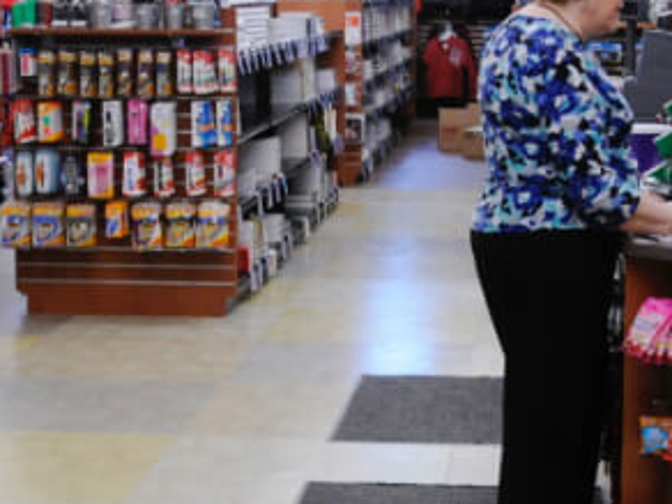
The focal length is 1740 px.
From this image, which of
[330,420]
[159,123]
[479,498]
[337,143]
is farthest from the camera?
[337,143]

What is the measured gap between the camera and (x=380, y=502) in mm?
5284

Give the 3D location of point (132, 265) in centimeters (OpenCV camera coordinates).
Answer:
(-98, 7, 839)

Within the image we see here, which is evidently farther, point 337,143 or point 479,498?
point 337,143

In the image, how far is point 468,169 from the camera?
15.5 metres

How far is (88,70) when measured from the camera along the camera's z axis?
8.15 m

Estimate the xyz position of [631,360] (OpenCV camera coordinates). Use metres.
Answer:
(0.72, 0.26, 4.21)

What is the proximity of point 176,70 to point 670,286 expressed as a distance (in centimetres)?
438

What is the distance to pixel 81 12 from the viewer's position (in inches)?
325

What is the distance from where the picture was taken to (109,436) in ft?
20.0

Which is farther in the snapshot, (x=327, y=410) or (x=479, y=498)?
(x=327, y=410)

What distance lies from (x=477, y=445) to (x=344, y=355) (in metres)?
1.56

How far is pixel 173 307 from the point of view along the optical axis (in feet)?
27.4

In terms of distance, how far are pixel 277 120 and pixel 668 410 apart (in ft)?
20.3

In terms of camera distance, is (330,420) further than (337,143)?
No

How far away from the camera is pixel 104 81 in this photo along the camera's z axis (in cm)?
815

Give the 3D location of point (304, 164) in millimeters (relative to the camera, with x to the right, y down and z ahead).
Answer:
(-198, -560, 11092)

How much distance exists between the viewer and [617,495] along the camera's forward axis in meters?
4.46

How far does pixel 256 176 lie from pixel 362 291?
2.81ft

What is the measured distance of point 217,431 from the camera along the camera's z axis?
6.16 m

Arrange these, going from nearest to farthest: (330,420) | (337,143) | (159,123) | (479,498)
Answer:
(479,498) < (330,420) < (159,123) < (337,143)

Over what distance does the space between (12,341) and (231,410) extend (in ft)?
5.52

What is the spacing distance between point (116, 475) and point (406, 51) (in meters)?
13.3
